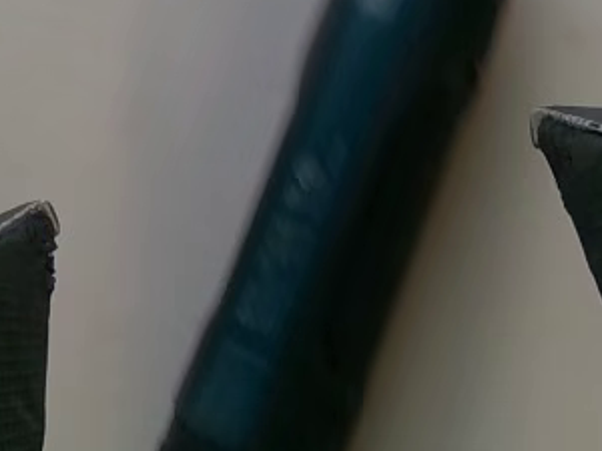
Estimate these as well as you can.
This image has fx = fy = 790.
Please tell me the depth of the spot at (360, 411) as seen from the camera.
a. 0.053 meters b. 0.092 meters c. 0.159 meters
c.
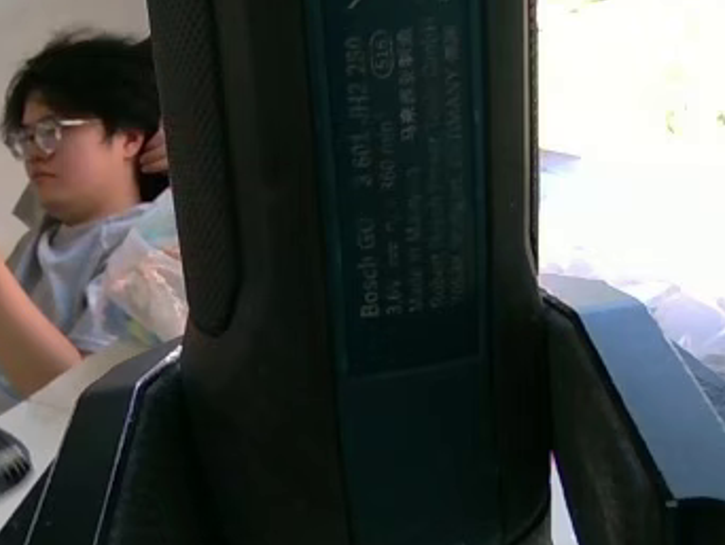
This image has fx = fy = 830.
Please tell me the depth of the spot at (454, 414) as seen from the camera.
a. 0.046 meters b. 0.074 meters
b.
